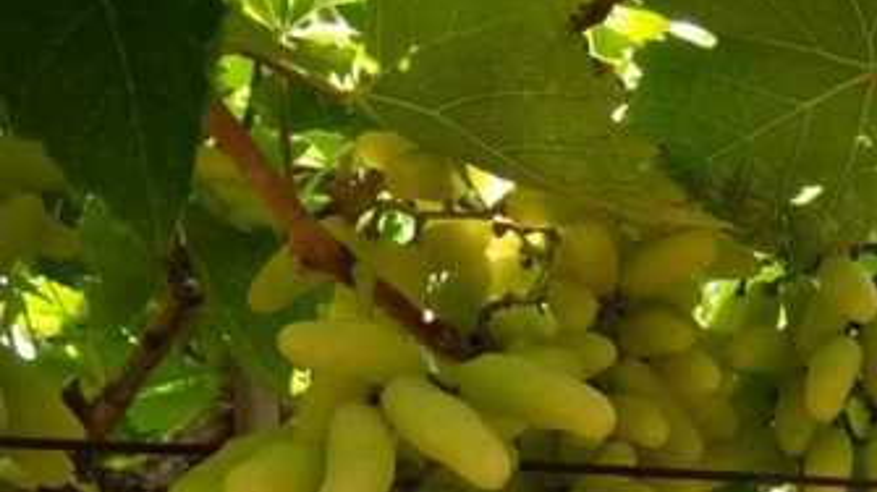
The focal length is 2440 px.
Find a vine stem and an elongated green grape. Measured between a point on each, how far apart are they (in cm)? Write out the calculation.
Vine stem: pixel (318, 236), depth: about 52.6 cm
Elongated green grape: pixel (535, 393), depth: about 49.2 cm
Difference across the image: about 6.1 cm
Depth difference = 52.6 - 49.2 = 3.4 cm
Total distance = sqrt(difference across the image^2 + depth difference^2) = sqrt(6.1^2 + 3.4^2) = 7.0 cm
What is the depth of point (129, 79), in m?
0.443
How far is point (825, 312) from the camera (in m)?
0.574
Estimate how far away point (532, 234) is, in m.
0.575
